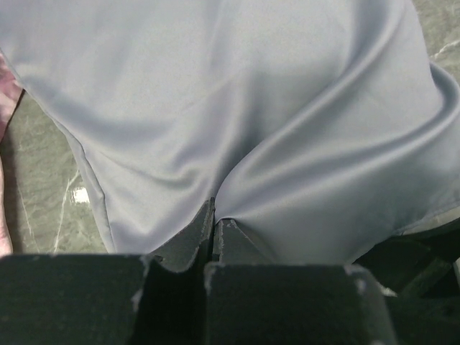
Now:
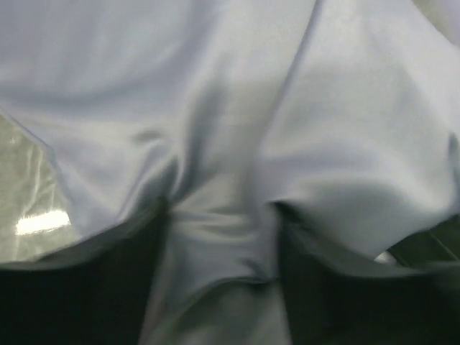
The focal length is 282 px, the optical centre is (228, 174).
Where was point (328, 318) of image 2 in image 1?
on the gripper
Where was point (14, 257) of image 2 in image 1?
[59, 228]
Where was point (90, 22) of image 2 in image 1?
out of view
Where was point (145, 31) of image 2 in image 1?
out of view
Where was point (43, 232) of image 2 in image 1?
[85, 206]
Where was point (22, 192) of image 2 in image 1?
[67, 165]
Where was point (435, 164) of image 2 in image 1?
out of view
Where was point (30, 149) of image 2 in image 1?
hidden
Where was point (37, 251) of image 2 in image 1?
[79, 224]
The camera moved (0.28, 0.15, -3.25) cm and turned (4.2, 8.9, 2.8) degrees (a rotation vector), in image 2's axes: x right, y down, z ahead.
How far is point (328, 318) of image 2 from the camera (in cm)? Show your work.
In image 1: it moves with the camera, so can't triangulate
Estimated depth: about 6.8 cm
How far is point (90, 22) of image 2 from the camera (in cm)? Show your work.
In image 1: out of view, so can't triangulate
Estimated depth: about 16.9 cm
